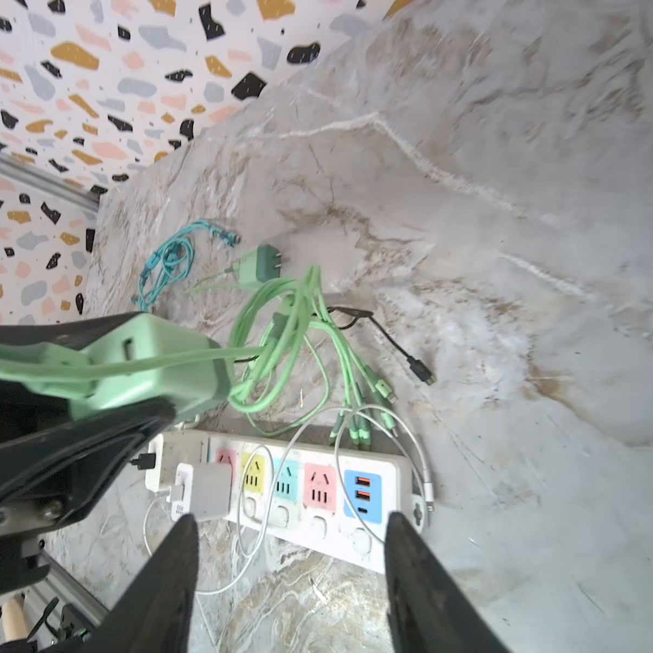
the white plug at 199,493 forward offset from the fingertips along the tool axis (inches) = 7.4
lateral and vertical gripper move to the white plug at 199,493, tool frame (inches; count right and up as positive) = -3.6, -8.2
